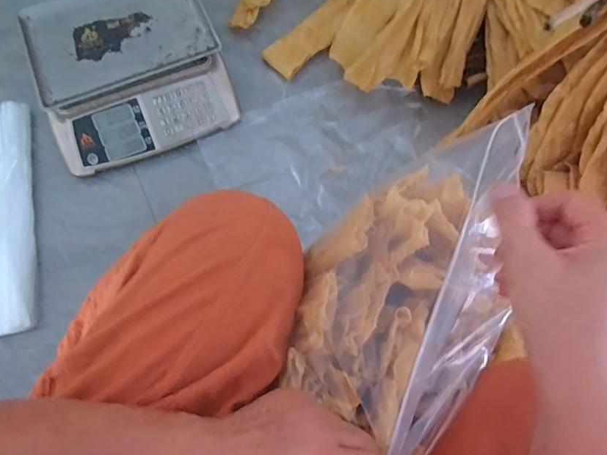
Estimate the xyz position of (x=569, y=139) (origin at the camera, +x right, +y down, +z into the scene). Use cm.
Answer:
(41.7, -14.1, 74.0)

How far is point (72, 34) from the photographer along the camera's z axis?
0.757 m

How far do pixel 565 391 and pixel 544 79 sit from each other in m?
0.607

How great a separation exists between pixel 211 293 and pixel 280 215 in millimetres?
106

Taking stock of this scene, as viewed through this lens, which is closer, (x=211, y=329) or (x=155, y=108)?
(x=211, y=329)

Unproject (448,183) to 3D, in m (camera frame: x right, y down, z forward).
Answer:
(0.130, -0.040, 0.411)

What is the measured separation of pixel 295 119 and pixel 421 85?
246mm

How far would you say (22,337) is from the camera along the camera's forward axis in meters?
0.690

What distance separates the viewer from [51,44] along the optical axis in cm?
75.2

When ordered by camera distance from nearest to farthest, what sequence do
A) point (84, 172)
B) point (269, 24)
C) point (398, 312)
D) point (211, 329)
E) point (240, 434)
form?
1. point (240, 434)
2. point (211, 329)
3. point (398, 312)
4. point (84, 172)
5. point (269, 24)

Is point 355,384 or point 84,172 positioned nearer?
point 355,384

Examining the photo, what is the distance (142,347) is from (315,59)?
75.3 cm

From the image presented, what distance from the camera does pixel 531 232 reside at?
0.923 ft

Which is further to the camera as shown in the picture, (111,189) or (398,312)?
(111,189)

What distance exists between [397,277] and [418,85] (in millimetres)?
583

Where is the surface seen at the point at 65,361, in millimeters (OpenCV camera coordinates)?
(-214, 121, 364)

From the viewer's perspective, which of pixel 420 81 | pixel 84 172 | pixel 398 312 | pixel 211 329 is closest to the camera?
pixel 211 329

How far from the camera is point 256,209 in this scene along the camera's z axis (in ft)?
1.279

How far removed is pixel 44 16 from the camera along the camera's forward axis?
76.9 cm

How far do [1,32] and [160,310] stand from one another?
0.939m

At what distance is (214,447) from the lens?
0.276 meters

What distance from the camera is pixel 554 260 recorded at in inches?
10.65

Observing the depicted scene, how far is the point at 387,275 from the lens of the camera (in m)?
0.388
